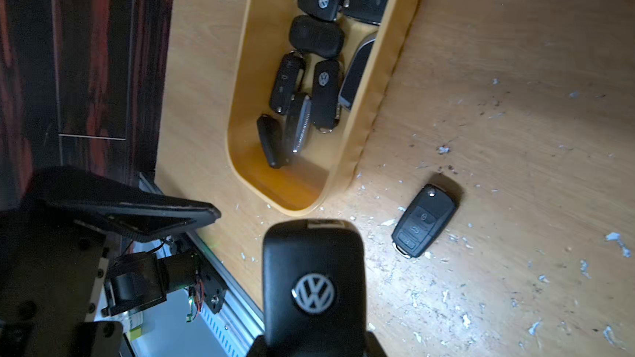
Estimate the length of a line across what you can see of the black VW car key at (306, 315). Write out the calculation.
True span: about 3.2 cm
Edges: (264, 317), (365, 313)
Apparent span = sqrt((365 - 264)^2 + (317 - 313)^2) = 101 px
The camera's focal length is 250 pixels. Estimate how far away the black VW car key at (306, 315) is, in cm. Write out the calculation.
Depth = focal length * true span / apparent span = 250 * 3.2 / 101 = 7.9 cm
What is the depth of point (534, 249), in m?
0.19
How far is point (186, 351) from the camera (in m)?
0.57
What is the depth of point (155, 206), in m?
0.13
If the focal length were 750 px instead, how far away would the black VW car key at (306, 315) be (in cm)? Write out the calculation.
Depth = focal length * true span / apparent span = 750 * 3.2 / 101 = 23.8 cm
